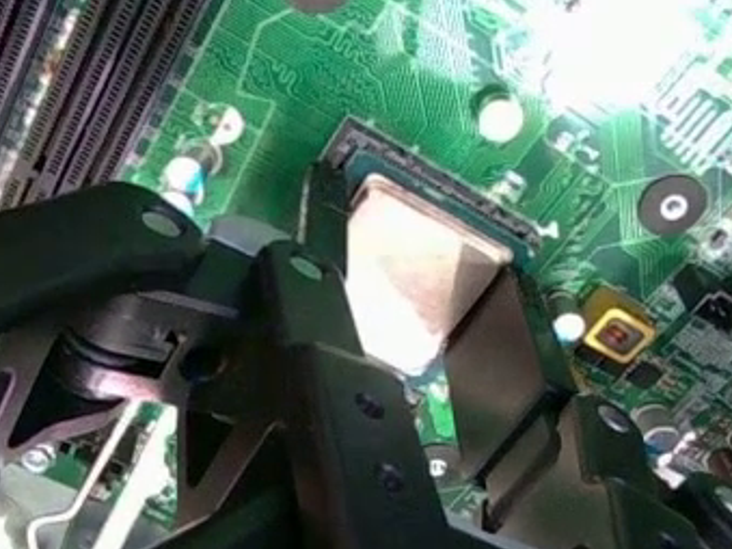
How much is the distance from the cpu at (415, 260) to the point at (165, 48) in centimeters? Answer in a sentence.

I get 5.6 cm.

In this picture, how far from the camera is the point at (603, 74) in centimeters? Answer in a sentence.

I'd say 14.4 cm.

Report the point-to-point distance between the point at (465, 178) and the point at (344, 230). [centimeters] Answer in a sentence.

The distance is about 3.1 cm.

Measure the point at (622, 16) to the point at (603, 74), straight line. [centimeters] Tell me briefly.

roughly 1.0 cm

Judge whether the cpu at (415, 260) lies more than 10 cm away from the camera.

Yep.

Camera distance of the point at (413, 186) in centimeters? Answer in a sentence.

It's roughly 15.0 cm from the lens.

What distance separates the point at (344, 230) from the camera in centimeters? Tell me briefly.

Around 13.2 cm.

